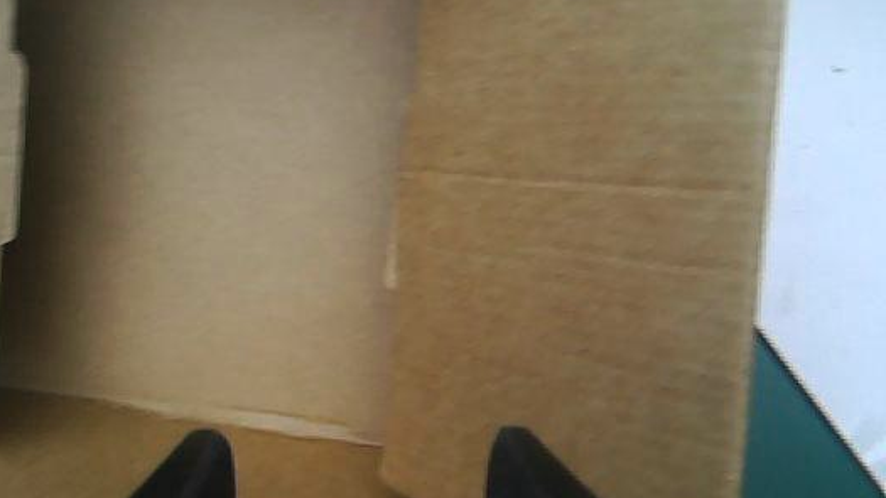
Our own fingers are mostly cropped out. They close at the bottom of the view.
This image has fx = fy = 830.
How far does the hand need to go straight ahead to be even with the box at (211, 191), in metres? 0.197
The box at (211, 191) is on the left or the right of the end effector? left
